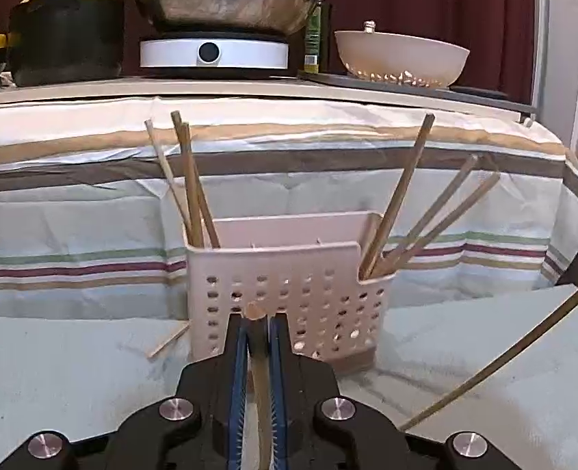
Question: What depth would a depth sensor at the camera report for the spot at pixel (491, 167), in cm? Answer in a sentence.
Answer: The distance between the camera and the spot at pixel (491, 167) comes out to 57.6 centimetres.

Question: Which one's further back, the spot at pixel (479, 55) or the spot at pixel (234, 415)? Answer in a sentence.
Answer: Of the two, the spot at pixel (479, 55) and the spot at pixel (234, 415), the farther is the spot at pixel (479, 55).

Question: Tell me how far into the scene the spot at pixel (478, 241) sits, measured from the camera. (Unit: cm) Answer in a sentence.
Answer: In camera coordinates, the spot at pixel (478, 241) has a depth of 61.9 centimetres.

